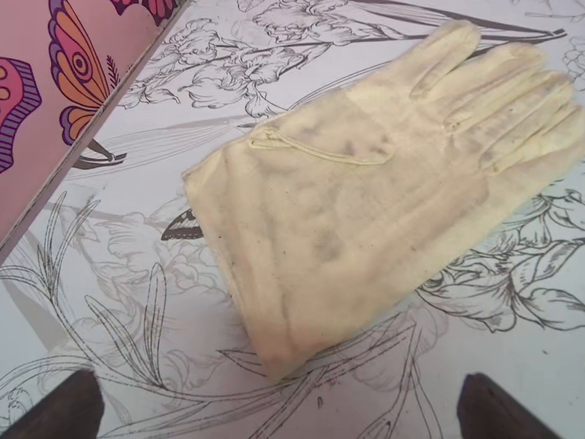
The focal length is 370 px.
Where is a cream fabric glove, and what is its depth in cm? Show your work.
Position in the image: (370, 214)
Opposite edges: (224, 279), (563, 73)
Apparent span = √((563 - 224)² + (279 - 73)²) = 397 px
Physical span ≈ 22.8 cm
Distance = focal length · physical span / apparent span = 370 · 22.8 / 397 = 21.2 cm
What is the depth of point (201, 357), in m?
0.175
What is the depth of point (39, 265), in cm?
22.1
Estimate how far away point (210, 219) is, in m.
0.204
